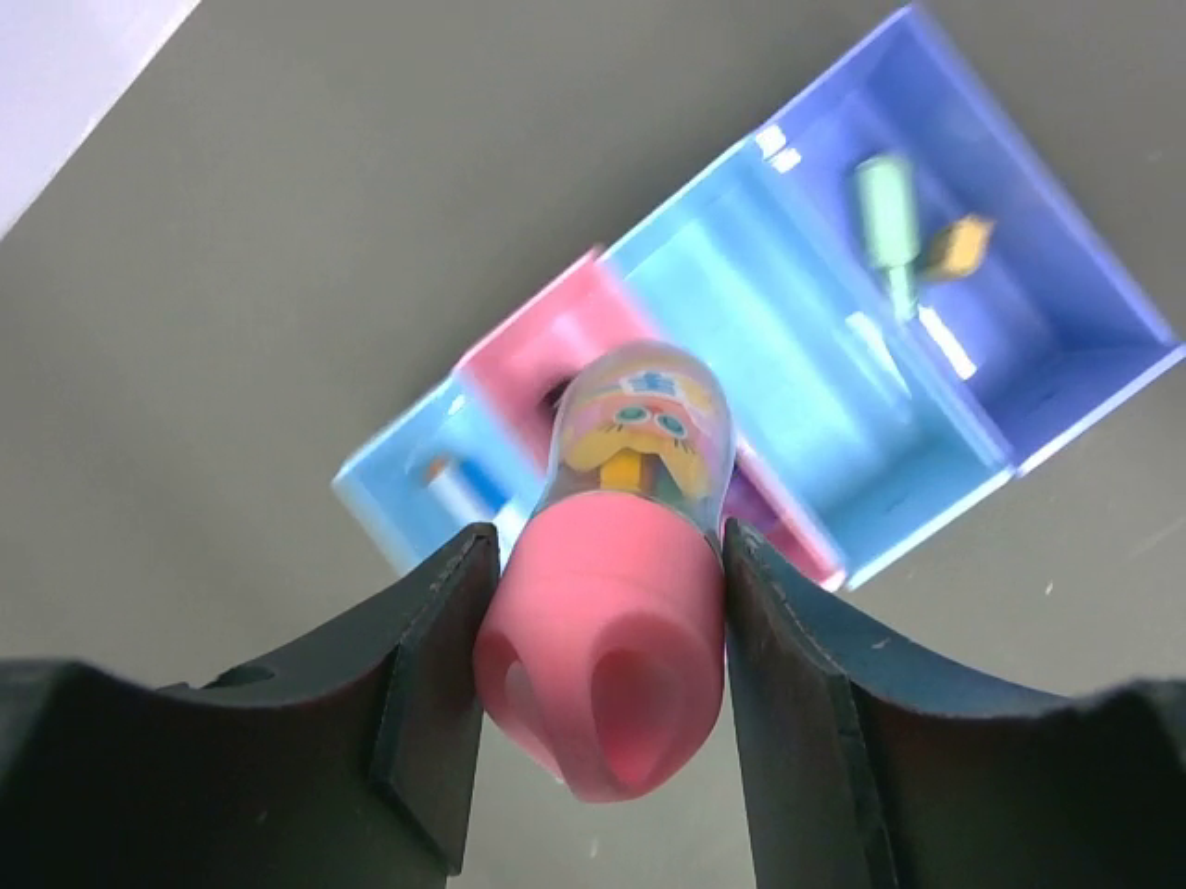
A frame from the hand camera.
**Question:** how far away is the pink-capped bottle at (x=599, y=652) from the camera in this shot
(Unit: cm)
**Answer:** Roughly 10.7 cm.

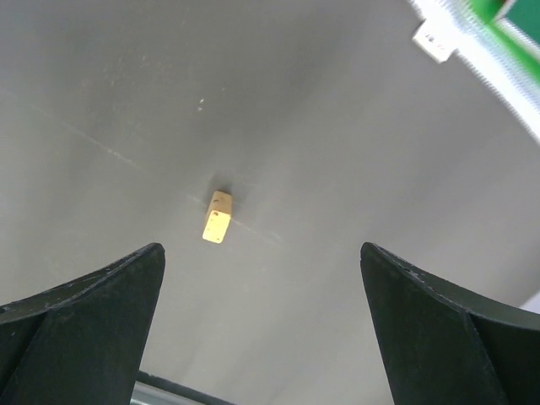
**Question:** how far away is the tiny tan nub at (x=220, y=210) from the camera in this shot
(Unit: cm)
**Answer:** Roughly 20.9 cm.

